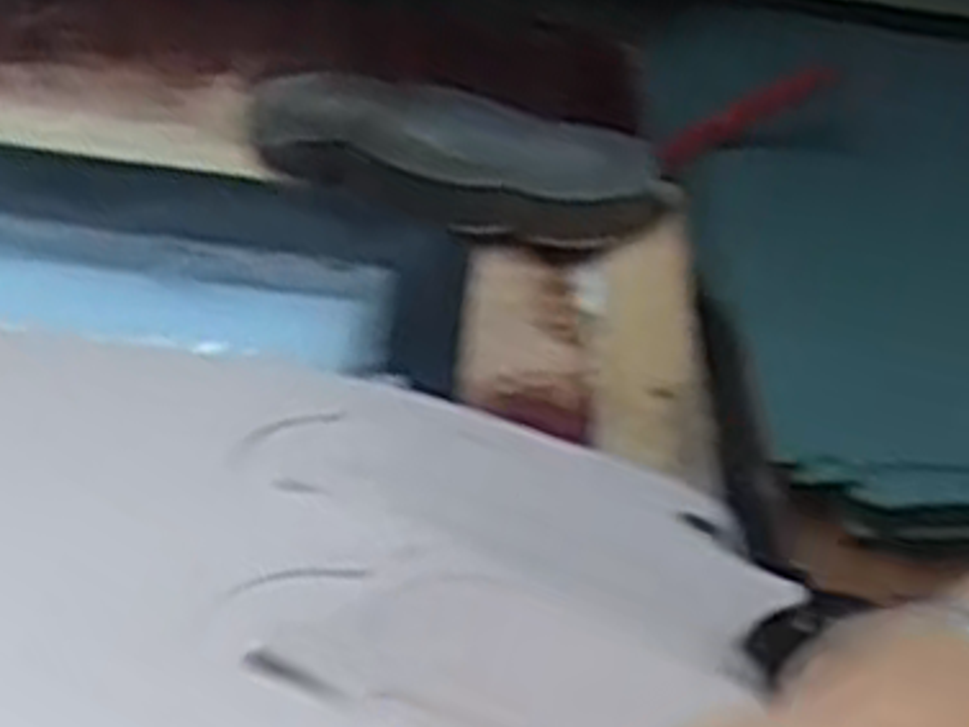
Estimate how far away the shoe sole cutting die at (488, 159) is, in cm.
74.9
